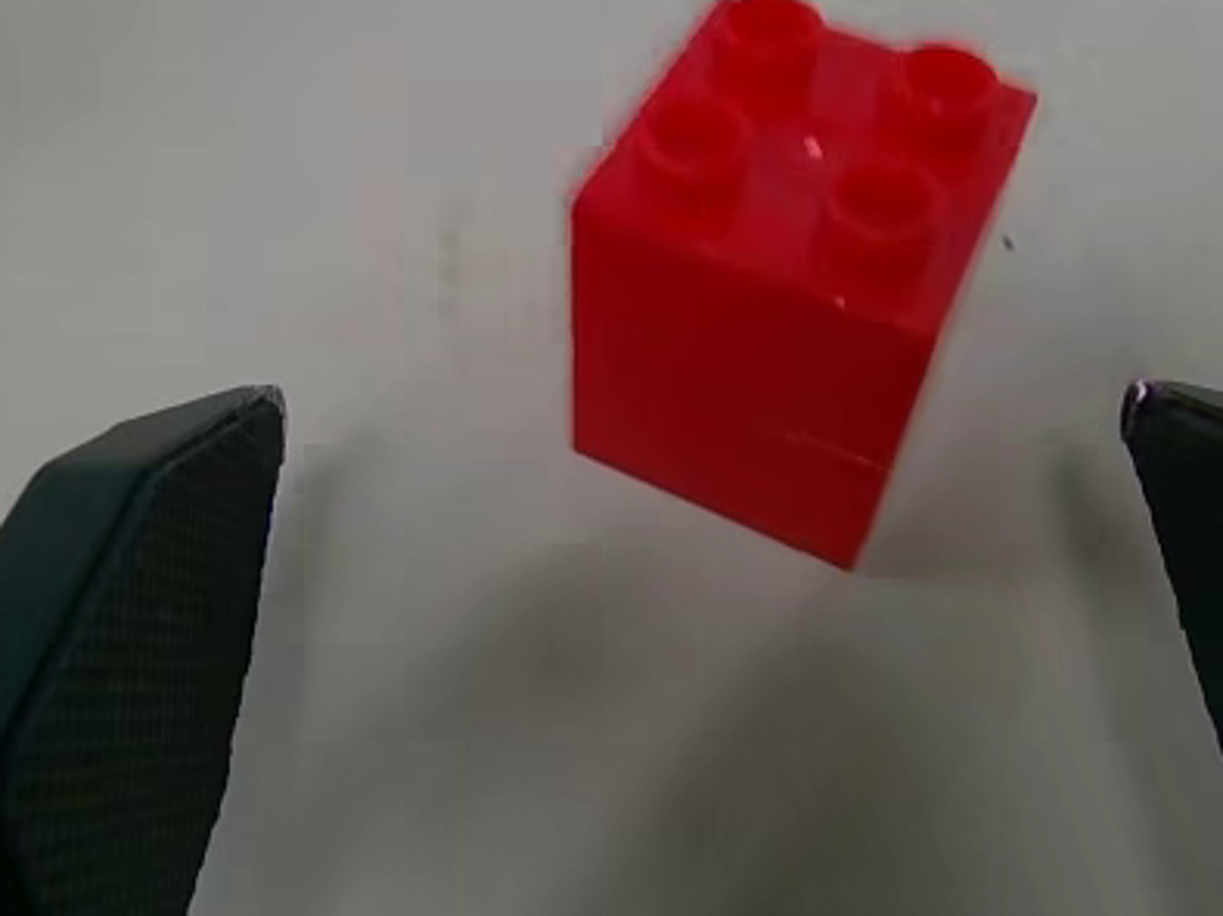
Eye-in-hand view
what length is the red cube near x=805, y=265 45 mm, roughly.
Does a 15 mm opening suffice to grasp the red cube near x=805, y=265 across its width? no
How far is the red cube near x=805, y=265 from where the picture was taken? Estimated at 91 mm.
